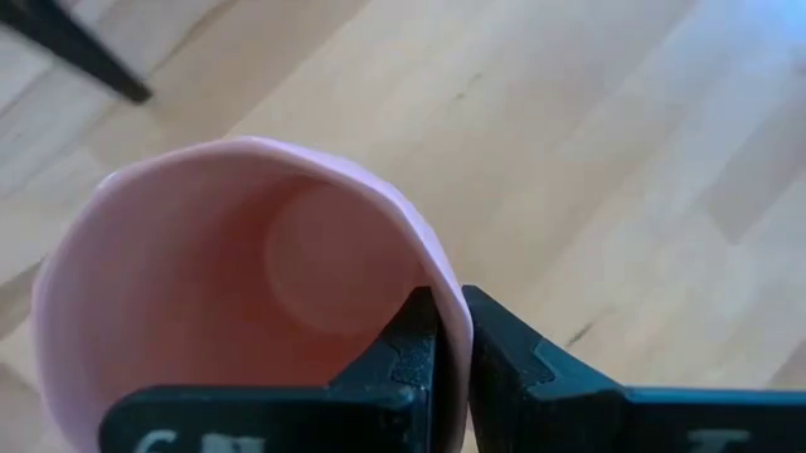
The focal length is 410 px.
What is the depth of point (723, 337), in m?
0.287
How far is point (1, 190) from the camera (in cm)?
20.0
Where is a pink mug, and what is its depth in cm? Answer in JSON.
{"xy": [236, 266], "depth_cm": 13.5}
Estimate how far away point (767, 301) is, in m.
0.293
